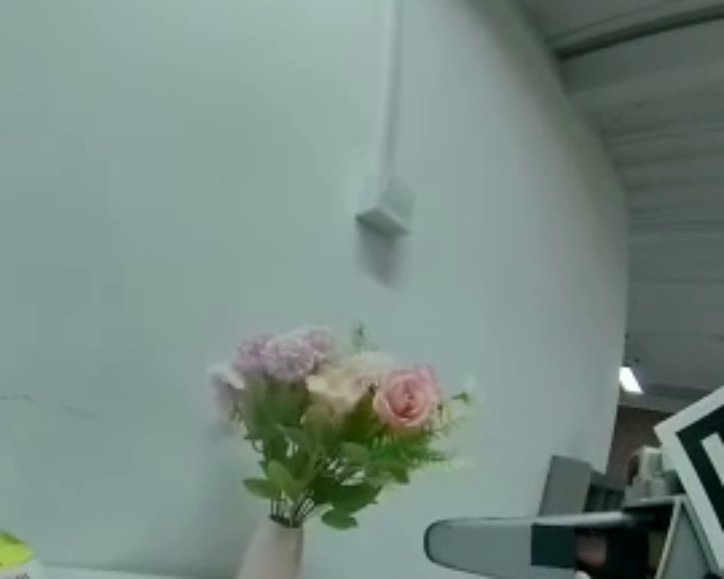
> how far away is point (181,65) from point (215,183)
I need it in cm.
The Euclidean distance from point (215,183) to point (181,65) measures 17.2 centimetres.
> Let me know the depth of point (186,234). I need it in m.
The z-distance from the camera to point (186,234) is 0.478 metres.
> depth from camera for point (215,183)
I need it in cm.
In this image, the depth of point (215,183) is roughly 51.9 centimetres.
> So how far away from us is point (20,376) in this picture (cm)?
Seen from the camera, point (20,376) lies at a depth of 31.0 centimetres.
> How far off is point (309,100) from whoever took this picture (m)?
Point (309,100) is at a depth of 0.664 metres.
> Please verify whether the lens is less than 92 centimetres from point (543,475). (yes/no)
no
